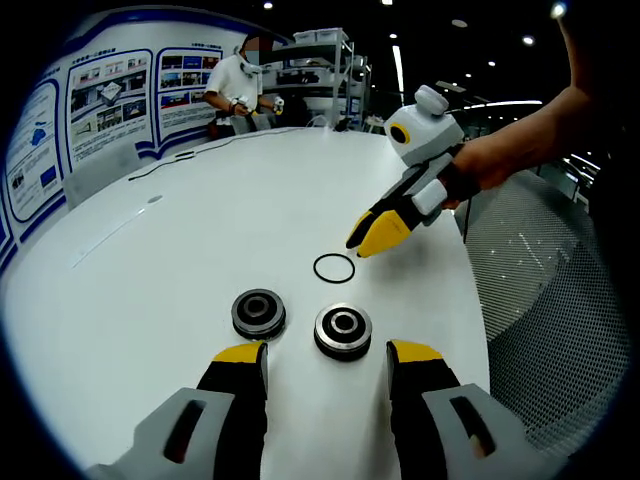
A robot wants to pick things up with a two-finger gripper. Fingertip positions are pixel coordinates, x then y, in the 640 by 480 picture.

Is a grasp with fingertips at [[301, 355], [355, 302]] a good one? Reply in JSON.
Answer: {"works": true}

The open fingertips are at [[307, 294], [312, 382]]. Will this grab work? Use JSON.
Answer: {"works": false, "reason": "slips"}

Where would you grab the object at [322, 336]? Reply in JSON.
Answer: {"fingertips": [[302, 324], [382, 341]]}

